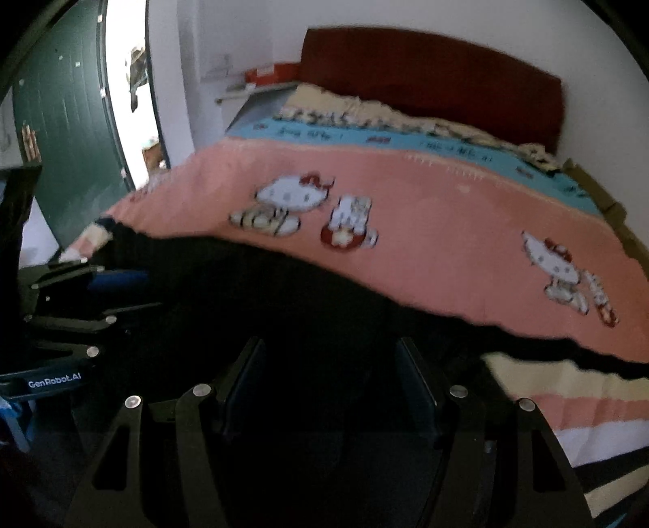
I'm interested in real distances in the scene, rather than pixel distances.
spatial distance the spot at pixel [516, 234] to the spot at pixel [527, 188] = 13.6 inches
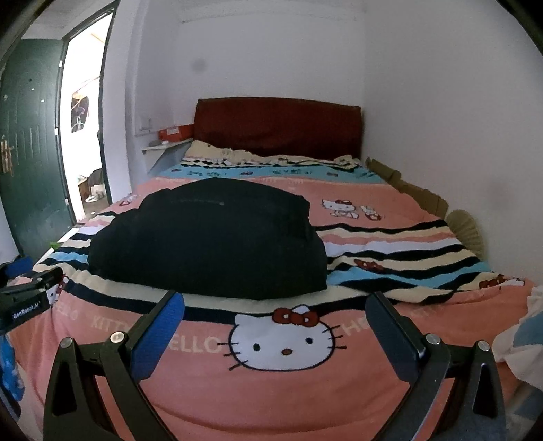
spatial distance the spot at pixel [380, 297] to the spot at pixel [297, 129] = 68.5 inches
